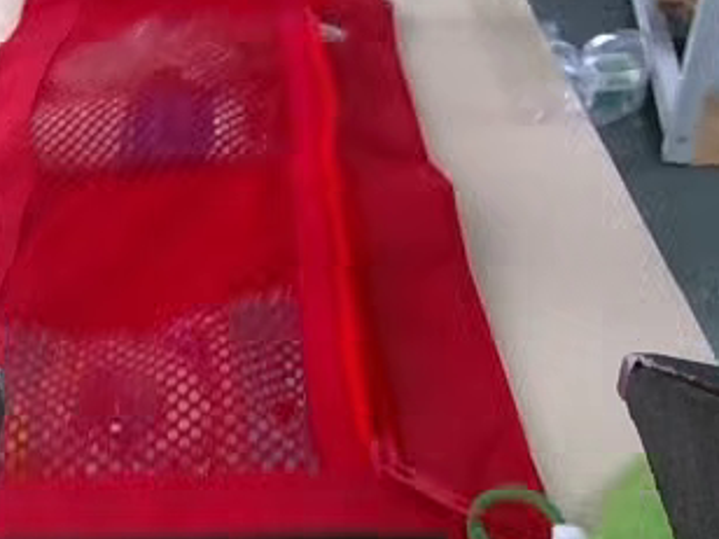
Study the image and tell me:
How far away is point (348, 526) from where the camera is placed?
0.698ft

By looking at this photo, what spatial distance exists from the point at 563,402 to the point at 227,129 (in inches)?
5.83

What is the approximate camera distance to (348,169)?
1.019 feet

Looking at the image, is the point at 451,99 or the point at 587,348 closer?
the point at 587,348

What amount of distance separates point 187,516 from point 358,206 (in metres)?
0.123

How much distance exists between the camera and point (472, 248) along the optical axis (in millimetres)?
301

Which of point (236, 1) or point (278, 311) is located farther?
point (236, 1)

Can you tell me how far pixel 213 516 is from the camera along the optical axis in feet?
0.693

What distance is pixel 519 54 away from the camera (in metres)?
0.397

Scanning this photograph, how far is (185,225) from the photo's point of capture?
0.285m

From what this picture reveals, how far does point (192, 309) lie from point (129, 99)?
109 millimetres

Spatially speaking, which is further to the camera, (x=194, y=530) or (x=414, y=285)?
(x=414, y=285)

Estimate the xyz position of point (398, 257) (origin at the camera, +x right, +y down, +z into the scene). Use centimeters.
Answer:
(1.1, -0.3, 28.5)

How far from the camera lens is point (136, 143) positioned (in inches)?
12.37

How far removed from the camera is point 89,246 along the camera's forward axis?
277 millimetres

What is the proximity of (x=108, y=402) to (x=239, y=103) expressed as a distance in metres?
0.140

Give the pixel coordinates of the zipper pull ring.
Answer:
(510, 533)

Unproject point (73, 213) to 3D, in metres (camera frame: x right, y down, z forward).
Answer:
(-0.092, -0.018, 0.288)
